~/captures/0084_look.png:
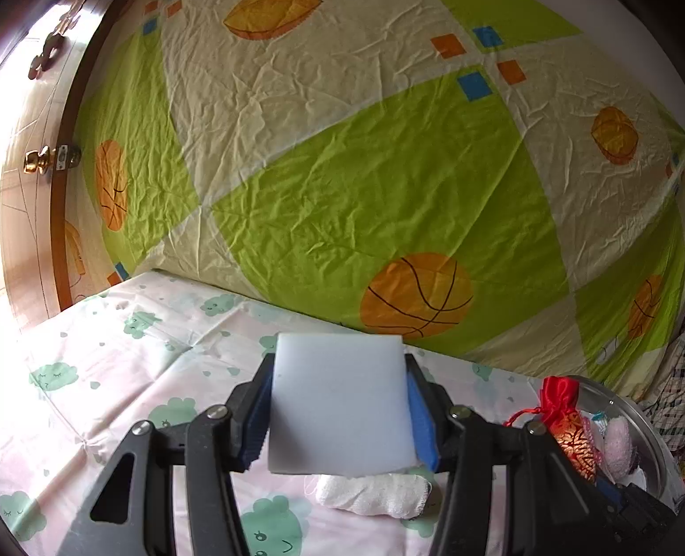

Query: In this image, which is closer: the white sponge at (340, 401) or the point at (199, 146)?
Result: The white sponge at (340, 401)
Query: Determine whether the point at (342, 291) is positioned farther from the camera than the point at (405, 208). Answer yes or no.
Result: Yes
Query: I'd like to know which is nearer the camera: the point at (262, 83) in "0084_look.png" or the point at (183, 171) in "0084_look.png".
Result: The point at (262, 83) in "0084_look.png"
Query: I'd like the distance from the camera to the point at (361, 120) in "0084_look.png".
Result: 10.9 in
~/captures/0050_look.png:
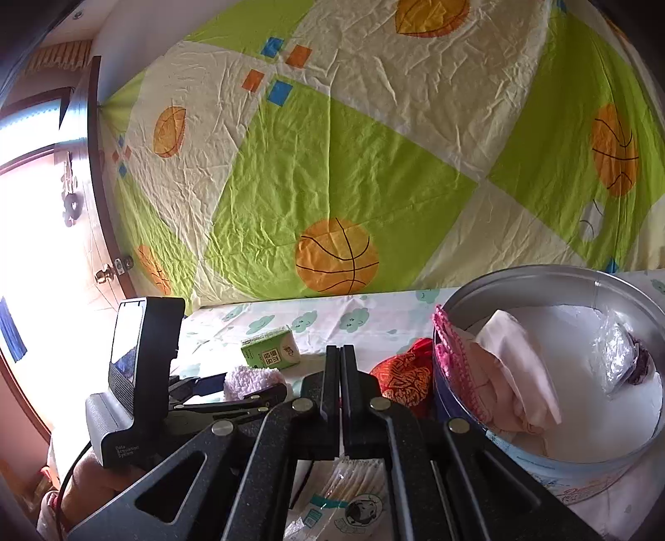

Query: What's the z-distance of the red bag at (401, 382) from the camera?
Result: 7.9 in
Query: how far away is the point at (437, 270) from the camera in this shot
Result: 15.8 in
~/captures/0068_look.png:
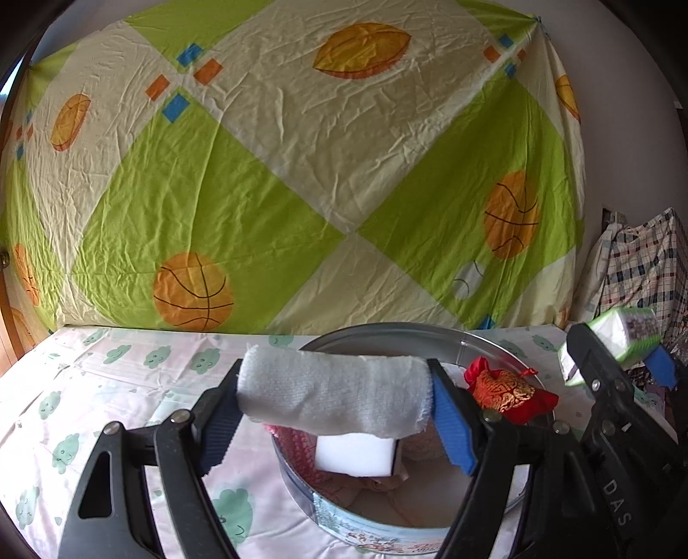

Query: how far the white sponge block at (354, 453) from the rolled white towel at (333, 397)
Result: 3.3 in
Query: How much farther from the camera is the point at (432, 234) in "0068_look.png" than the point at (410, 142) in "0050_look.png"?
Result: 3.7 in
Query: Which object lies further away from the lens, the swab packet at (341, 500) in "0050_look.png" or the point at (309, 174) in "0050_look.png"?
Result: The point at (309, 174) in "0050_look.png"
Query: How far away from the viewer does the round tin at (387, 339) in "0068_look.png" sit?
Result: 13.2 in
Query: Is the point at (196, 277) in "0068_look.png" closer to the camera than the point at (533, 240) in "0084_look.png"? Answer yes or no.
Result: No
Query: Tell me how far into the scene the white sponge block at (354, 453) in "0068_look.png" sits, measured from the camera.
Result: 5.7 in
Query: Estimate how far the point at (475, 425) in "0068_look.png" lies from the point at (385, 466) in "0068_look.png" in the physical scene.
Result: 3.6 in
